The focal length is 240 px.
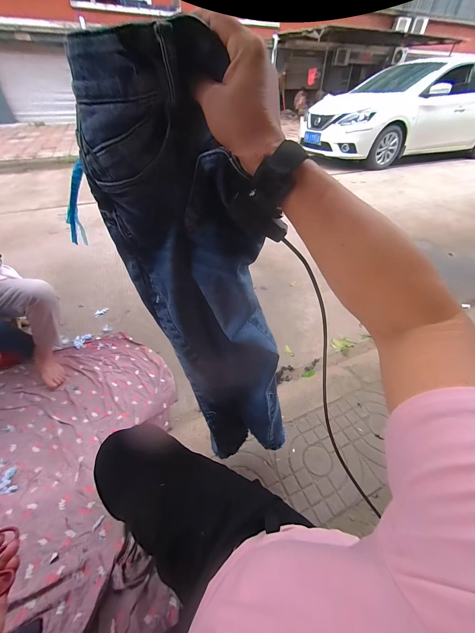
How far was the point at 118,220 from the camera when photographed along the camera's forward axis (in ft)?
1.034

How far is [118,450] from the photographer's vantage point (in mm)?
482

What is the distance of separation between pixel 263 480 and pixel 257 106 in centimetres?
93.1

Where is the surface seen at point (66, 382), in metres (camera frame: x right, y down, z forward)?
(-0.829, 0.318, 1.174)

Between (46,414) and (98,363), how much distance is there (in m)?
0.284

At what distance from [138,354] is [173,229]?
3.583ft

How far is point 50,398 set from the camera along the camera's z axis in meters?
1.122

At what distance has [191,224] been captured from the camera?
329 mm

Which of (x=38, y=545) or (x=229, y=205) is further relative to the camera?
(x=38, y=545)

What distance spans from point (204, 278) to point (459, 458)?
30.8 centimetres

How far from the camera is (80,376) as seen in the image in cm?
120.1

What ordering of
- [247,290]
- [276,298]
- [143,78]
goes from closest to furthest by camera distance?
[143,78]
[247,290]
[276,298]

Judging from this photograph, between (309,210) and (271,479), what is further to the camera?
(271,479)

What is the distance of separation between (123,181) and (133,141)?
1.74 inches

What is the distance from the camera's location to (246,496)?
17.79 inches

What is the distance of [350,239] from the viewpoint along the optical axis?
21.2 cm

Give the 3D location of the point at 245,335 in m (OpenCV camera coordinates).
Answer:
(0.015, 0.033, 0.434)

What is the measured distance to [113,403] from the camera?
1068 millimetres

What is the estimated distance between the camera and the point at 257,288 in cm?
165.6

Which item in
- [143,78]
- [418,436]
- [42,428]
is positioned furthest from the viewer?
[42,428]

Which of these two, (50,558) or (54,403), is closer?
(50,558)

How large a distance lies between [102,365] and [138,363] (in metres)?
0.169

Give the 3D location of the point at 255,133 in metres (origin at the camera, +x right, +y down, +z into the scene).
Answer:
(0.016, -0.160, 0.212)
